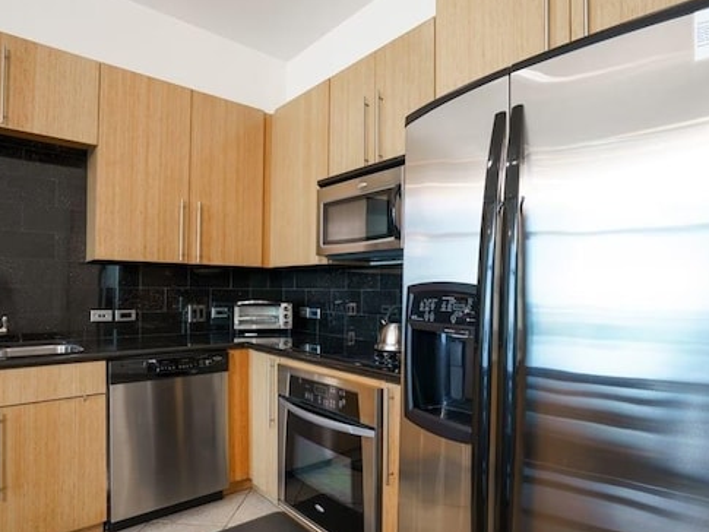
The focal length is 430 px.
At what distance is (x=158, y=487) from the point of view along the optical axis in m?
2.08

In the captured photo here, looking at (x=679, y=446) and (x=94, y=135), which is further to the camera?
(x=94, y=135)

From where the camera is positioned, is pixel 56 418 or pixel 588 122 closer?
pixel 588 122

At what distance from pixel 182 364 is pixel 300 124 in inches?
57.5

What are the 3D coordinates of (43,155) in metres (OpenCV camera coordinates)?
(-1.68, -0.59, 2.37)

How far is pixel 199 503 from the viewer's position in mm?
2237

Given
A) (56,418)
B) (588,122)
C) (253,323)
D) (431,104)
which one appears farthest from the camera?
(253,323)

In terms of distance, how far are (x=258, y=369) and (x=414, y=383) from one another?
4.06 ft

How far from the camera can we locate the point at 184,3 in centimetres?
256

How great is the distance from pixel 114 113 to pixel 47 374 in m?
1.33

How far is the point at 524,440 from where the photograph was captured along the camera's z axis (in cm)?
98

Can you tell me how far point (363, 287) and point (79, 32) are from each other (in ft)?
6.77

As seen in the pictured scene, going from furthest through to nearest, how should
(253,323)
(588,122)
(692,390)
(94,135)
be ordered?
(253,323) > (94,135) > (588,122) > (692,390)

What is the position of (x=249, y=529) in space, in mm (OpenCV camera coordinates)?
(-505, 1271, 2033)

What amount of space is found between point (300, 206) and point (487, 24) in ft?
4.64

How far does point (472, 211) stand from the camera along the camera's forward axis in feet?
3.75

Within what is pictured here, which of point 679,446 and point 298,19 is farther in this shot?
point 298,19

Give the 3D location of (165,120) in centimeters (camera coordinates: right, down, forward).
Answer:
(-104, -80, 243)

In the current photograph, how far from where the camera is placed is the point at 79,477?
1.90 meters

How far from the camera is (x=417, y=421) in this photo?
128 cm

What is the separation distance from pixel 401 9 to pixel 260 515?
9.07ft

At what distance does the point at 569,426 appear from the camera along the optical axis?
36.3 inches

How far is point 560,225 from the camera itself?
3.14 feet
